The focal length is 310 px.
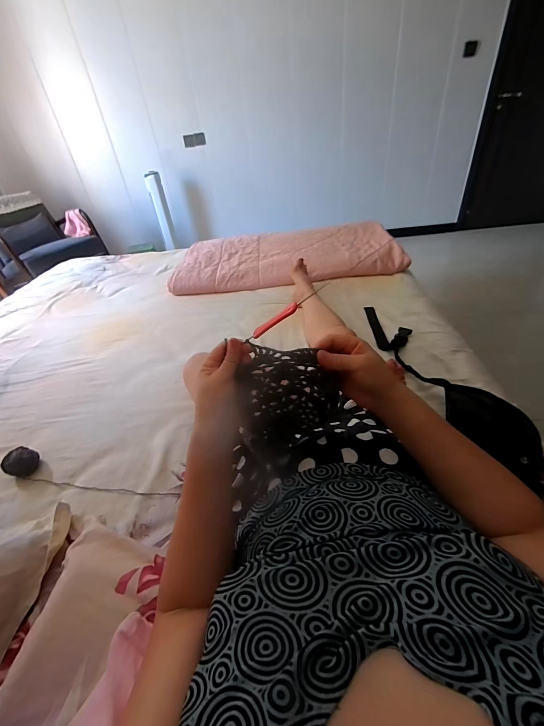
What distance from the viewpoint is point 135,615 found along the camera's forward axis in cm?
33.6

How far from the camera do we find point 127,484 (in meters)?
0.614

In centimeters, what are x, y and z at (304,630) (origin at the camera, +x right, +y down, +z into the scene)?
(2.3, 19.0, 22.3)

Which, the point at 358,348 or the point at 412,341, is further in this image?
the point at 412,341

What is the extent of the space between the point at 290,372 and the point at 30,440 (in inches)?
27.24

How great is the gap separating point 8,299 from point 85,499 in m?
1.223

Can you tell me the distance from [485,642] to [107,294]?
4.850ft

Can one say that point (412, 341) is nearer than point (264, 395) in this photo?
No

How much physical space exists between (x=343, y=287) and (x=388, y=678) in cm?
103.9

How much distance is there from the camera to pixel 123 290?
1.352m

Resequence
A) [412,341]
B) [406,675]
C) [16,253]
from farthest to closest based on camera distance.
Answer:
[16,253], [412,341], [406,675]

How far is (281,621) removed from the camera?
0.757 ft

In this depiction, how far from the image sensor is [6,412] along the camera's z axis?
0.803 metres

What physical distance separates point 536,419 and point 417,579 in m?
2.296

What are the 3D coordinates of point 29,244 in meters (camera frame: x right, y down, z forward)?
(-1.708, -0.834, 2.208)

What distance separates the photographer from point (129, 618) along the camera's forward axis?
333 millimetres

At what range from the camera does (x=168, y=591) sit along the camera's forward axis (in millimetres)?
323

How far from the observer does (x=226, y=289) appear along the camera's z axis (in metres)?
1.241

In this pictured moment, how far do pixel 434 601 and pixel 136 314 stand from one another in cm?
119.0

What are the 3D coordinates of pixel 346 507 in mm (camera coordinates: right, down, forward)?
(75, 144, 313)

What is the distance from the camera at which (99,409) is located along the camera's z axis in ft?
2.619

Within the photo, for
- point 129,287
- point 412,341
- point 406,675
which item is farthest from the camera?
point 129,287

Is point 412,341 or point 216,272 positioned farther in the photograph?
point 216,272
